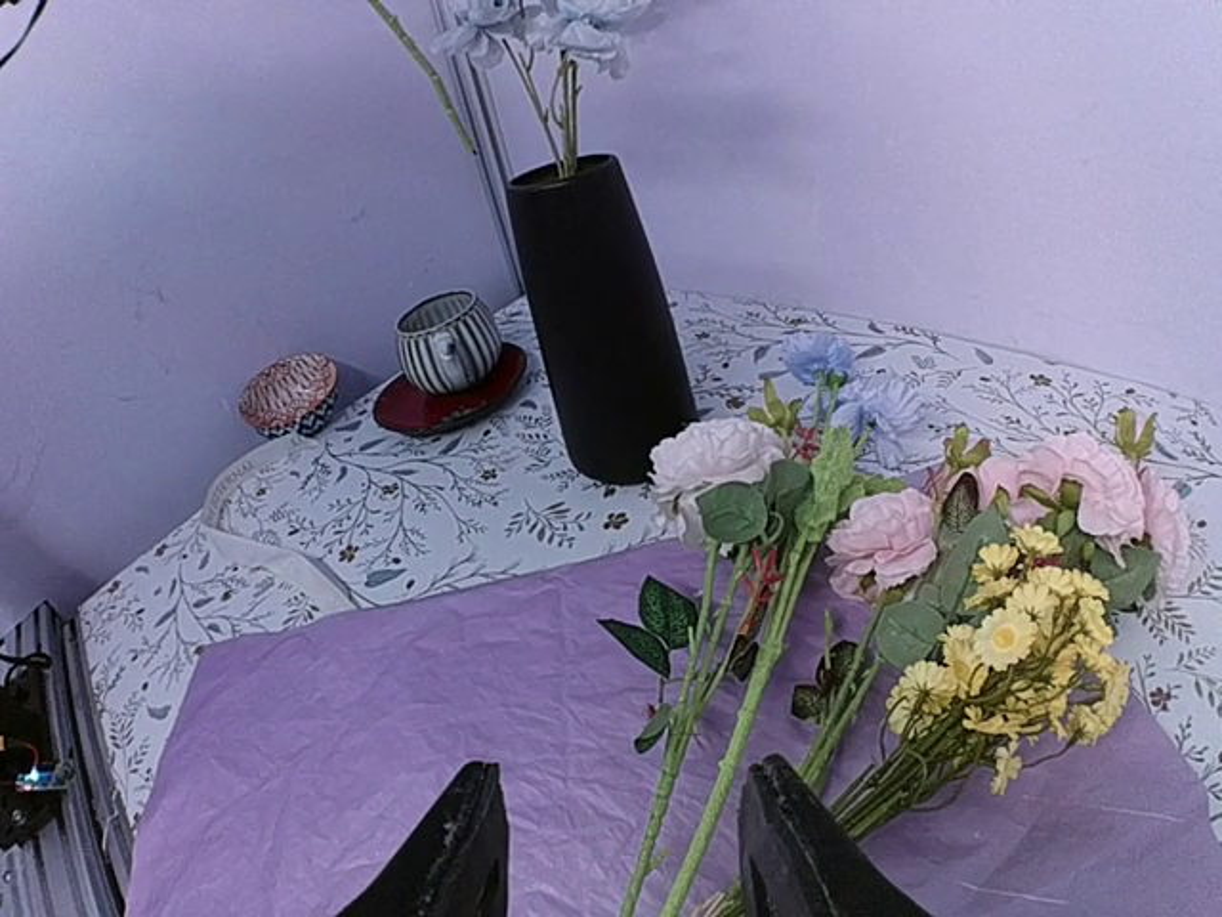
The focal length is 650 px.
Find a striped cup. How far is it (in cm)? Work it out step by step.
Location: (447, 335)
Edge pixels: (400, 356), (498, 329)
Apparent size = sqrt((498 - 400)^2 + (356 - 329)^2) = 102 px
Real size ≈ 9.5 cm
Depth = focal length * real size / apparent size = 650 * 9.5 / 102 = 60.5 cm
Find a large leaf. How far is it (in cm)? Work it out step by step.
Location: (638, 640)
Edge pixels: (609, 619), (669, 664)
Apparent size = sqrt((669 - 609)^2 + (664 - 619)^2) = 75 px
Real size ≈ 3.5 cm
Depth = focal length * real size / apparent size = 650 * 3.5 / 75 = 30.3 cm
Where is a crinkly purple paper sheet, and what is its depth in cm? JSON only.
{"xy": [319, 734], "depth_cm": 32.7}
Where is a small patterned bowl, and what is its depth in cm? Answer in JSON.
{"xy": [291, 396], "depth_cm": 63.1}
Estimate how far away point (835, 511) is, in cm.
32.9
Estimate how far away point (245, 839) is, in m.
0.272
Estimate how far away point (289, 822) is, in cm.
28.0
